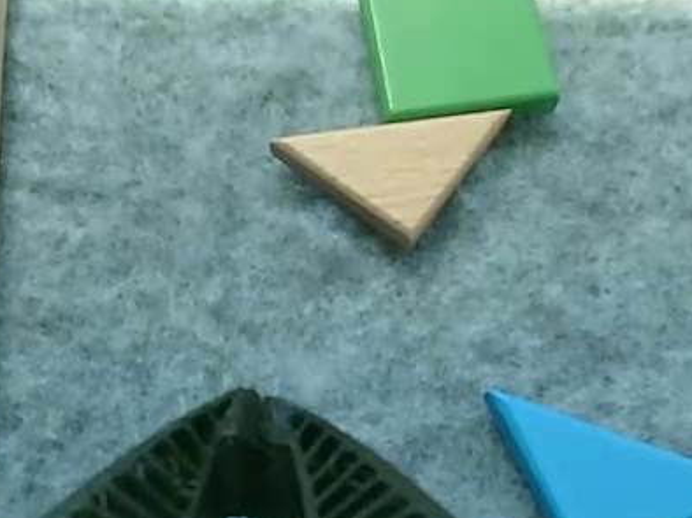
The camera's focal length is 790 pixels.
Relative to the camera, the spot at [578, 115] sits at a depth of 0.169 m.
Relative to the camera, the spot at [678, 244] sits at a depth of 0.161 m.
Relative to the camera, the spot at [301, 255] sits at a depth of 0.159 m.
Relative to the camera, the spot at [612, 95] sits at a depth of 0.171 m.
